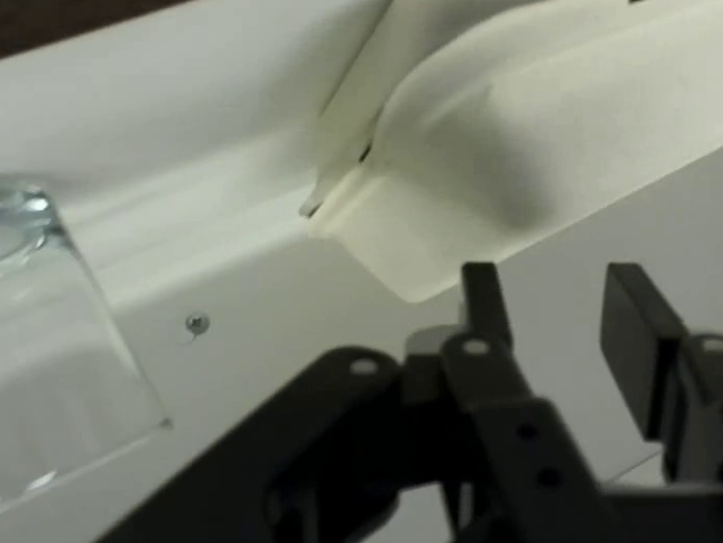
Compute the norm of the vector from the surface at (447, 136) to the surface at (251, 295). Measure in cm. 27.1 centimeters
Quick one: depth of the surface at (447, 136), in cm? 21.4 centimeters
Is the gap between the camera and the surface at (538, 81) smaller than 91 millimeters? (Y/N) N
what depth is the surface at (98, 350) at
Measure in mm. 225 millimeters
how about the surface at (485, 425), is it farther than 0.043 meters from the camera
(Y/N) Y
